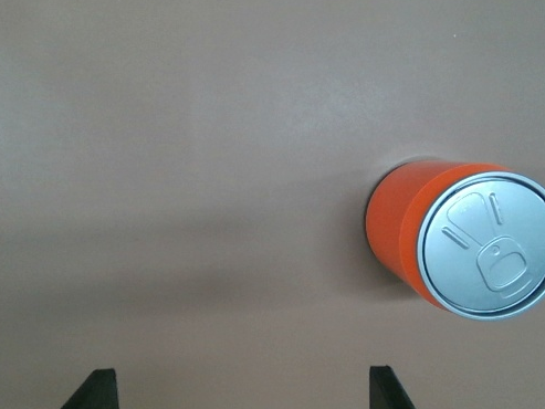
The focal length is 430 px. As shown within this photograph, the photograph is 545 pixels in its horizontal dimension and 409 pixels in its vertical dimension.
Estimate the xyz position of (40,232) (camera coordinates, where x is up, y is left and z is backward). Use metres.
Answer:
(-0.044, 0.358, -0.655)

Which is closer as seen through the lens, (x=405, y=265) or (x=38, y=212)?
(x=405, y=265)

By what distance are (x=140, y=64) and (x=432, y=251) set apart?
1.546ft

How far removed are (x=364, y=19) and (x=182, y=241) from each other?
0.42 m

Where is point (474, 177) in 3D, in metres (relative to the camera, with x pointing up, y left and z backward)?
(0.028, -0.208, -0.440)

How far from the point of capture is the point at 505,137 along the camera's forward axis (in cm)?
64.0

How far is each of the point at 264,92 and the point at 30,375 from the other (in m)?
0.59

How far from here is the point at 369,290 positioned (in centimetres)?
67.2

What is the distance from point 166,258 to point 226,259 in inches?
3.65

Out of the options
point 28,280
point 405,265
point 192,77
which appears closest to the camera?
point 405,265

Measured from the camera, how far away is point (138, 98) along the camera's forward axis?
62.9 cm

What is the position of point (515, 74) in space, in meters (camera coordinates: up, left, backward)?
(0.190, -0.356, -0.627)

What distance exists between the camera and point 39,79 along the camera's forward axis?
624 mm

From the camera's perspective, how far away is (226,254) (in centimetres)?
66.3

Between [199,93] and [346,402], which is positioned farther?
[346,402]

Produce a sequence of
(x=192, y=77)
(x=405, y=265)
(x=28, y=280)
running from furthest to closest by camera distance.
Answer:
(x=28, y=280)
(x=192, y=77)
(x=405, y=265)

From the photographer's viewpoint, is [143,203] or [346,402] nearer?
[143,203]

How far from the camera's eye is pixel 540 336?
0.69 meters

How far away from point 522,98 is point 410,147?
0.584 feet

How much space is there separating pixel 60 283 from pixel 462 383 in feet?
2.21

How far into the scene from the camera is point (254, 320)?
678 millimetres

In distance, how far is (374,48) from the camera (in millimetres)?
621

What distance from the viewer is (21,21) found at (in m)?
0.61
